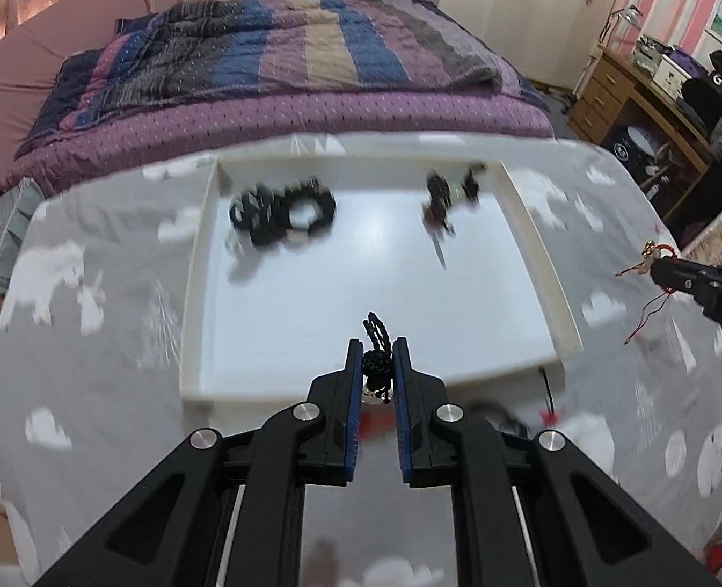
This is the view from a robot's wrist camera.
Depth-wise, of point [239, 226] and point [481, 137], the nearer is point [239, 226].
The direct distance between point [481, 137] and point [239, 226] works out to 35.8 cm.
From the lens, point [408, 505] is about 20.9 cm away.
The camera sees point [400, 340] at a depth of 11.9 cm.
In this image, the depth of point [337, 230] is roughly 31.6 cm.
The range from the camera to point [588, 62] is 174.1 cm.
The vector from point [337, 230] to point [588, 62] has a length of 297.7 cm.
